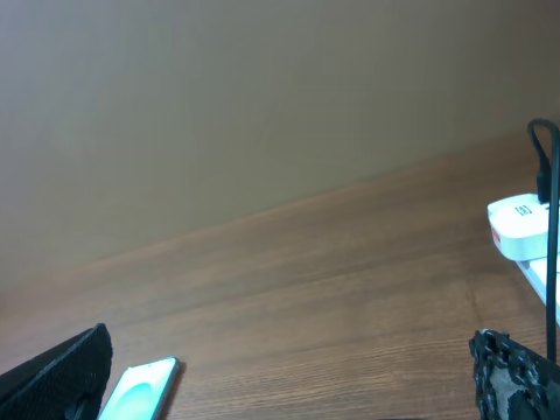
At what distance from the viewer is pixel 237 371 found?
0.355 metres

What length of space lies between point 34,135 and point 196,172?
0.279 meters

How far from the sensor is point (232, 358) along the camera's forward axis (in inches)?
14.62

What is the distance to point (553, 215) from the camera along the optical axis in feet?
0.819

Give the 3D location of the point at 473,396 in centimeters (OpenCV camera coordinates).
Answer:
(13.1, 12.6, 25.0)

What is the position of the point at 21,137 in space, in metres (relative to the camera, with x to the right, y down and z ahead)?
(-0.435, -0.123, 0.649)

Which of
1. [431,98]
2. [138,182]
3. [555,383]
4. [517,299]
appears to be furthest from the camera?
[138,182]

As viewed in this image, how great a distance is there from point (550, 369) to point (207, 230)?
0.638 meters

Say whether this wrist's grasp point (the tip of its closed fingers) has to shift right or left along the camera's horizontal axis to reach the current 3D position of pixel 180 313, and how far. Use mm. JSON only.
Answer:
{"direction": "left", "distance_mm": 128}

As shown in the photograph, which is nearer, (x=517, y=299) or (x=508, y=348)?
(x=508, y=348)

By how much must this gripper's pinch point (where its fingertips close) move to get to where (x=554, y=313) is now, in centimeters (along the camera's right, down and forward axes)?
(19.1, 3.9, 16.4)

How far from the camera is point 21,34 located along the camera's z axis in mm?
572

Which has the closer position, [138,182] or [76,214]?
[138,182]

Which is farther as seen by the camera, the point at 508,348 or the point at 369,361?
the point at 369,361

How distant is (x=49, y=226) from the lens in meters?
0.728

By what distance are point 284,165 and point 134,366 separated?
1.172 ft

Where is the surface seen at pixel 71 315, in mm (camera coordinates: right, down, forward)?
(-319, 162, 590)

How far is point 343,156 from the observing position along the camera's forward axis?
23.69 inches

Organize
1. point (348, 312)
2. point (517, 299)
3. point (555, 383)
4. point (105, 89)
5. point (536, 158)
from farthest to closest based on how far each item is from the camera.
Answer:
1. point (105, 89)
2. point (536, 158)
3. point (348, 312)
4. point (517, 299)
5. point (555, 383)

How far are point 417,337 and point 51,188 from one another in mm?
661

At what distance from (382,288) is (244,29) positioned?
399mm

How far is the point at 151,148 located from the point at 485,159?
20.34 inches

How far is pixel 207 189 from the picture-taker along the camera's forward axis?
654 mm

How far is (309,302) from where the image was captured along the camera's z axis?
400mm

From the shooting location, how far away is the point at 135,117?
61.1 centimetres

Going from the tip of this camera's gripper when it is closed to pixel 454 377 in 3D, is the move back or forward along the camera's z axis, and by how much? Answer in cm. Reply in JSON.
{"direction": "forward", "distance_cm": 17.2}

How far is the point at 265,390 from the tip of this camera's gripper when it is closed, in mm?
258
